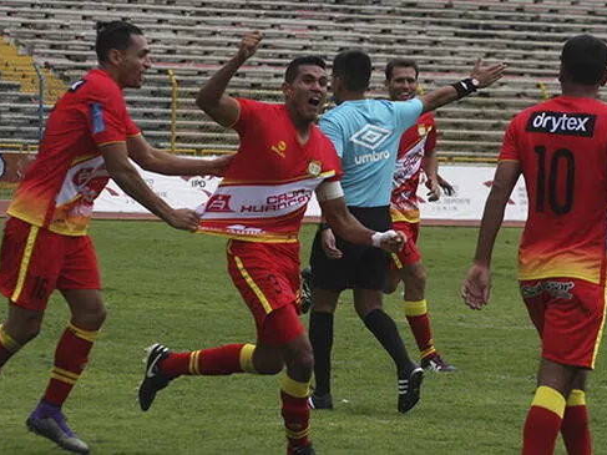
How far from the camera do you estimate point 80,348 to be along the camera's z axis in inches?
580

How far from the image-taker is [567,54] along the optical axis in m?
12.8

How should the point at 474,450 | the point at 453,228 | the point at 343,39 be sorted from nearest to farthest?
1. the point at 474,450
2. the point at 453,228
3. the point at 343,39

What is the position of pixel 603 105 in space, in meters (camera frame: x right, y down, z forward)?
(1.35, -0.55, 12.82)

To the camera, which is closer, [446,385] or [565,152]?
[565,152]

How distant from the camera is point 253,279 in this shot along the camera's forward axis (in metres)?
14.4

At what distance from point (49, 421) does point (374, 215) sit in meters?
4.23

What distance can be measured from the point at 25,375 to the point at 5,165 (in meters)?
38.5

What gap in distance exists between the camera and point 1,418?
1606cm

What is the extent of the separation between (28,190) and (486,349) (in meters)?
9.14

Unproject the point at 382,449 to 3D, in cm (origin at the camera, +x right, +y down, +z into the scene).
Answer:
(41, 116, 1493)

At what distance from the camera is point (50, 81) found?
6168 cm

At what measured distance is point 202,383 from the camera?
1911cm

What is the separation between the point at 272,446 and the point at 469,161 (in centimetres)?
4942

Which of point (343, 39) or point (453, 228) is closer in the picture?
point (453, 228)

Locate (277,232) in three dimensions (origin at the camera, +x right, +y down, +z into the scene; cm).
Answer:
(-13, 3, 1461)

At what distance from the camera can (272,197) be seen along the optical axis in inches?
573

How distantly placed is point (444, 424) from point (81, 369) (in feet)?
8.61

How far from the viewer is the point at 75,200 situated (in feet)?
47.4

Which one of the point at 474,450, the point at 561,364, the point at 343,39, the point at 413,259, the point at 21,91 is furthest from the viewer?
the point at 343,39

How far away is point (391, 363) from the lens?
69.6 ft

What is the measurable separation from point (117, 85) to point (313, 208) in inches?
1318
